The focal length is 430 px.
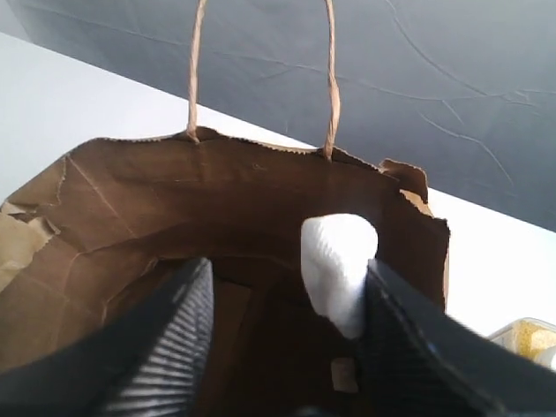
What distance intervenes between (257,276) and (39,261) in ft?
0.682

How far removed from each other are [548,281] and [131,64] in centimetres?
82.0

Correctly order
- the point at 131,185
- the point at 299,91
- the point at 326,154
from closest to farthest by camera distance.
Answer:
the point at 326,154 < the point at 131,185 < the point at 299,91

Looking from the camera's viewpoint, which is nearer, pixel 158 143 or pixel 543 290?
pixel 158 143

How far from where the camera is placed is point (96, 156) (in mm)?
227

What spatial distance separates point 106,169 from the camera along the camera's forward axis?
238 millimetres

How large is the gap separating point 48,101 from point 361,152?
55.6 centimetres

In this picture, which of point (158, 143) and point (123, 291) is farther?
point (123, 291)

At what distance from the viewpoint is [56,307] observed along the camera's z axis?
0.966 ft

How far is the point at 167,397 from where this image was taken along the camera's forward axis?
8.1cm

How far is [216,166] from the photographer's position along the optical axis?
24.8 cm

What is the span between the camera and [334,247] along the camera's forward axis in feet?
0.381

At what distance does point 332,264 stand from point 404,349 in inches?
1.41

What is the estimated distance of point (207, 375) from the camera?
39.2cm

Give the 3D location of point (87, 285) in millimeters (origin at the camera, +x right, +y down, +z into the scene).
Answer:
(-142, 57, 330)

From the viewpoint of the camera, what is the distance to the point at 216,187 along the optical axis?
272 mm

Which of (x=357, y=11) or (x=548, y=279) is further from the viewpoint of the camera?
(x=357, y=11)

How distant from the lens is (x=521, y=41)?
1.853 feet

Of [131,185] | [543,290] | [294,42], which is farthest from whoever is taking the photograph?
[294,42]

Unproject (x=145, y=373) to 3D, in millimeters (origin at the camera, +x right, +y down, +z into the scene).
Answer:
(-20, 25, 67)

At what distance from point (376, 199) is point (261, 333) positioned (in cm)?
22.6

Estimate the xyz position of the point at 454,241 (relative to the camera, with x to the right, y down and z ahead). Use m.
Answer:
(0.196, 0.037, 0.489)

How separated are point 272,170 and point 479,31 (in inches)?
18.82
